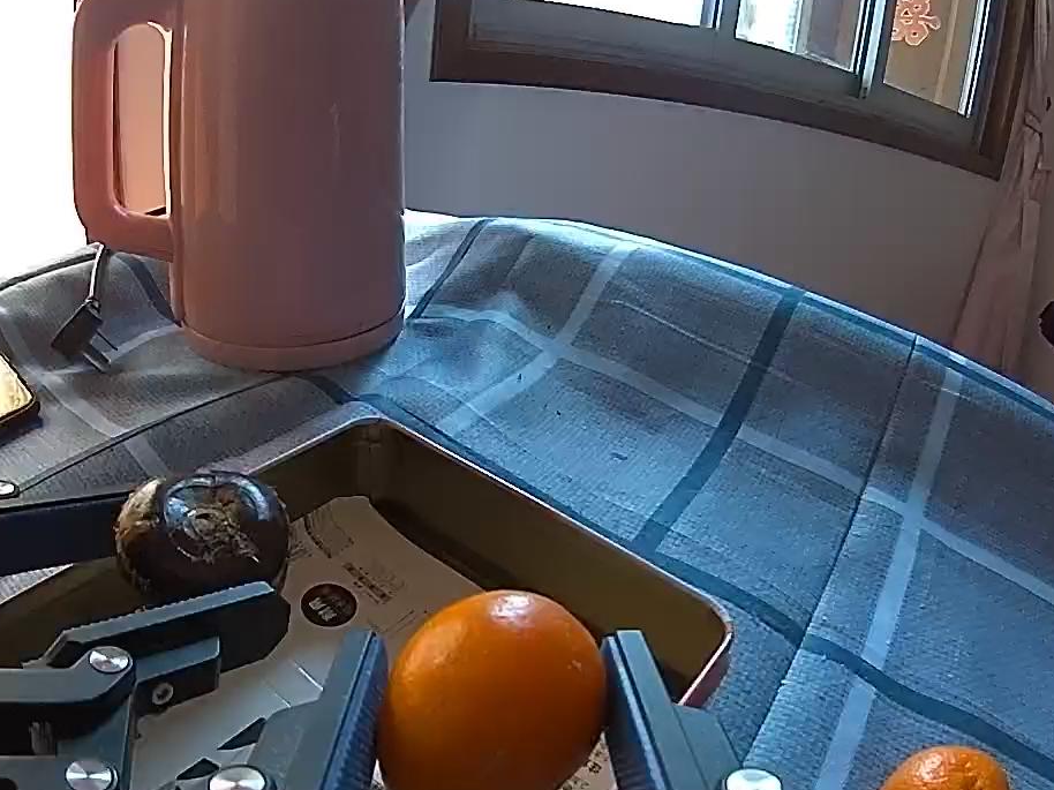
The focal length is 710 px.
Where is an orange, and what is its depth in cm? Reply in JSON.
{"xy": [495, 706], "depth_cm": 9.9}
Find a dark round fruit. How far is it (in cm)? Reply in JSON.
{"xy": [201, 534], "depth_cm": 14.8}
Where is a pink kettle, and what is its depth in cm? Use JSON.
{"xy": [278, 232], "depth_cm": 34.2}
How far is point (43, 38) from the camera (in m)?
0.742
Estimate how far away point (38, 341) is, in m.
0.355
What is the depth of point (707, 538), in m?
0.281
